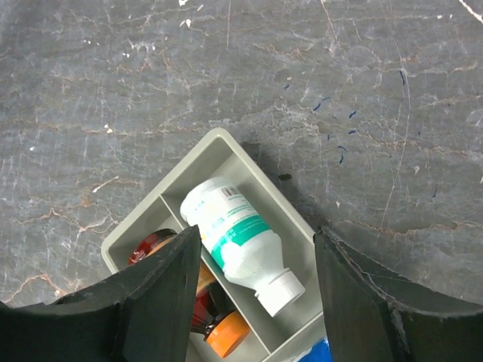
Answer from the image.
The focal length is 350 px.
Q1. What forward advance puts the fingertips level with the small bottle near (241, 244)?
A. 6.8 centimetres
B. 3.4 centimetres
C. 1.7 centimetres
A1. B.

Q2. does the gripper's pointing line pass within 3 centimetres of the small bottle near (241, 244)
A. No
B. Yes
A2. A.

